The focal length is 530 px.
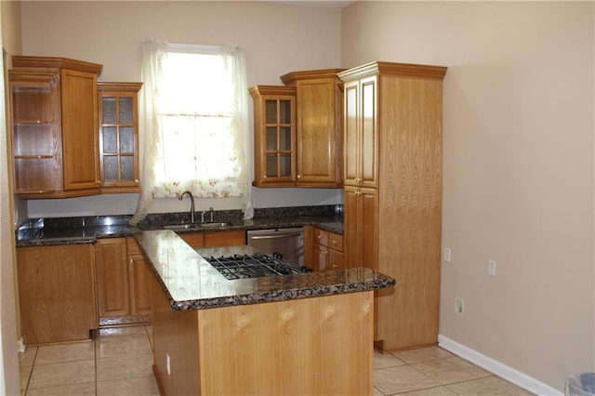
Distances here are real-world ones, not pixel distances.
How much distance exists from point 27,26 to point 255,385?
4.49 m

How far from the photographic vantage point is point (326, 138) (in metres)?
5.57

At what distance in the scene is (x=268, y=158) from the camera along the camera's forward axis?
5773 mm

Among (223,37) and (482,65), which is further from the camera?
(223,37)

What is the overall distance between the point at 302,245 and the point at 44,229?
8.49ft

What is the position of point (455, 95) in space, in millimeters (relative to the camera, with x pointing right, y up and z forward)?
(1260, 822, 4223)

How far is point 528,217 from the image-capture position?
3.55m

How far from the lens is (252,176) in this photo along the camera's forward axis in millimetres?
6012

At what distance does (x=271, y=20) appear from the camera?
5.96m

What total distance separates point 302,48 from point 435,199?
2.69 meters

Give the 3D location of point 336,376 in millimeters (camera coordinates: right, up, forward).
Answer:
(177, -815, 2418)

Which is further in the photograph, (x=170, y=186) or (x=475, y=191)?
(x=170, y=186)

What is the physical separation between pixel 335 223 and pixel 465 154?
1682 mm

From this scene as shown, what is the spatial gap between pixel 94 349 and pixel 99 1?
341cm

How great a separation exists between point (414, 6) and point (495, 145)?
165cm

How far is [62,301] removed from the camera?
463 cm

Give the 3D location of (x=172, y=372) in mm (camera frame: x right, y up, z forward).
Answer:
(-715, -997, 3020)

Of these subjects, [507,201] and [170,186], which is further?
[170,186]

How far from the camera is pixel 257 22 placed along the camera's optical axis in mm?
5902

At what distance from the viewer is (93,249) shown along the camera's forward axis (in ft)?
15.6

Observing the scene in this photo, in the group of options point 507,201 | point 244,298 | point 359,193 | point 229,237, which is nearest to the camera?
point 244,298

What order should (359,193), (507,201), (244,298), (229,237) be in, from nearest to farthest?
(244,298) → (507,201) → (359,193) → (229,237)

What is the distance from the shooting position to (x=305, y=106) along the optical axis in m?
5.59
